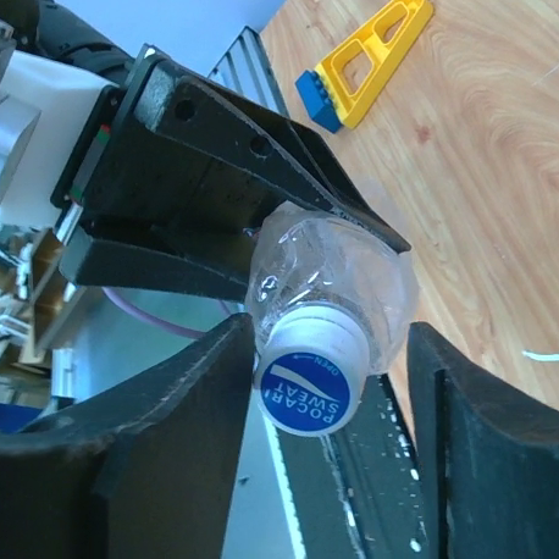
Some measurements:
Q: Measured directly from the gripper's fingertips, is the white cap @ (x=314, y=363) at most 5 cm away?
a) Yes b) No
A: a)
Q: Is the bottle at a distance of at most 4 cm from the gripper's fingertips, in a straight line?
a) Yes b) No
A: a)
